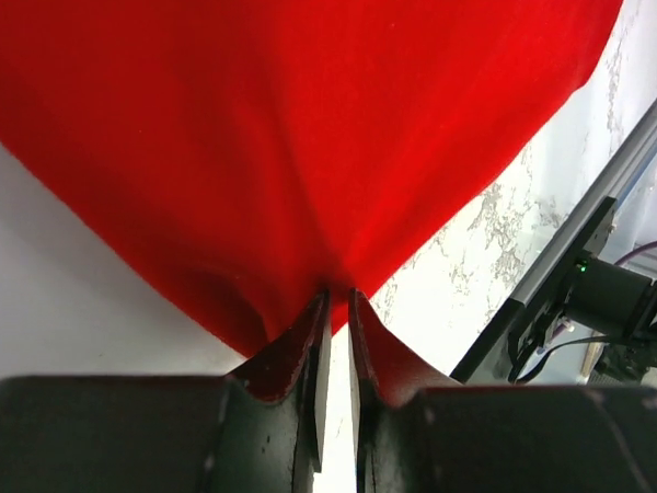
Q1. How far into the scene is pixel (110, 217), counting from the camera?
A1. Approximately 9.5 cm.

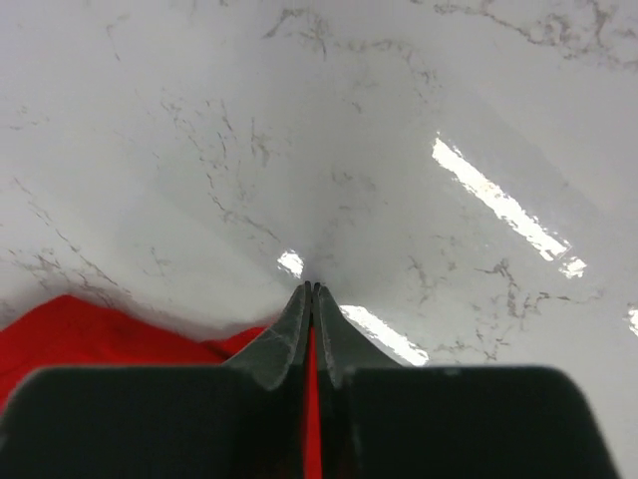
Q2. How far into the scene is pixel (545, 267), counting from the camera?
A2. Approximately 13.5 cm.

